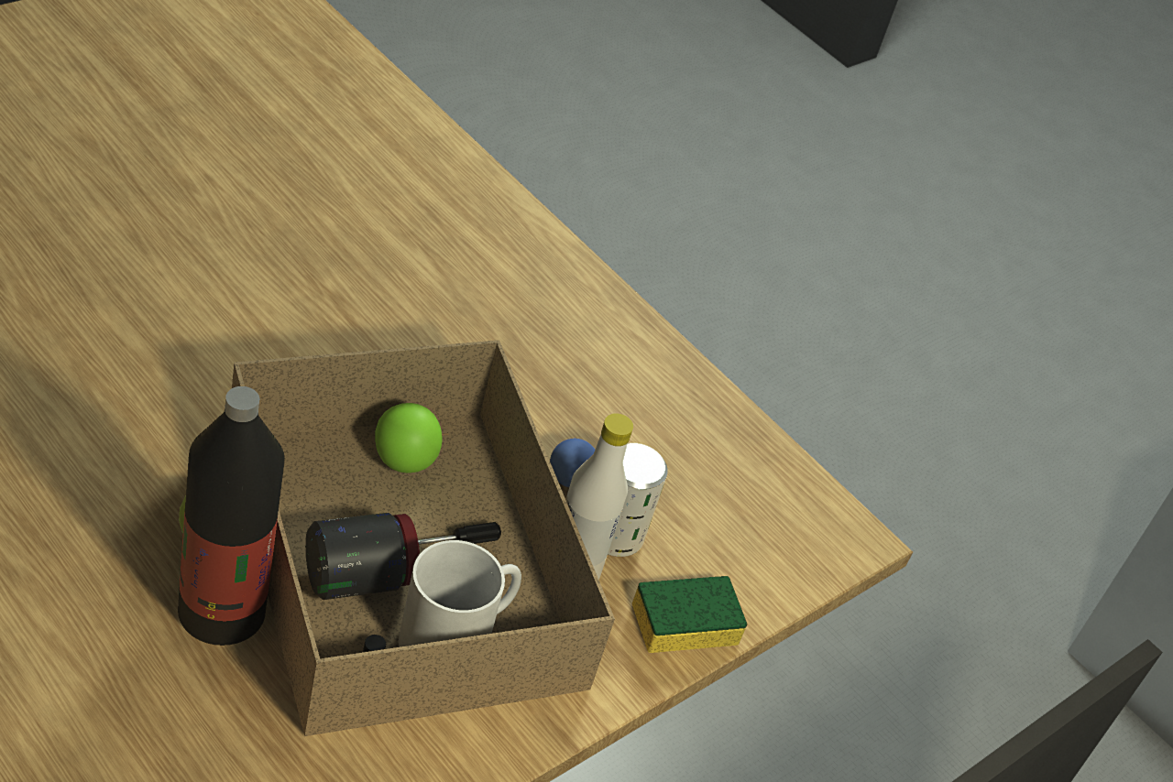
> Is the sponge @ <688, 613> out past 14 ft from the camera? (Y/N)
N.
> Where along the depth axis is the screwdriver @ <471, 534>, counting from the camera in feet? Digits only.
6.3
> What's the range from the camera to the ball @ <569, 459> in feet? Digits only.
6.5
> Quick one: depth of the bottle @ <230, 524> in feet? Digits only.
5.4
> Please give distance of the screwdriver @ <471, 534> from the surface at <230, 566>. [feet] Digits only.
1.0
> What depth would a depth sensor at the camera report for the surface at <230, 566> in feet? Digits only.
5.6
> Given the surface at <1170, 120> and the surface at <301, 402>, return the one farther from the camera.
surface at <1170, 120>
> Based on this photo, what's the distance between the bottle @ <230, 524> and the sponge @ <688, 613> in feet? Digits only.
1.7
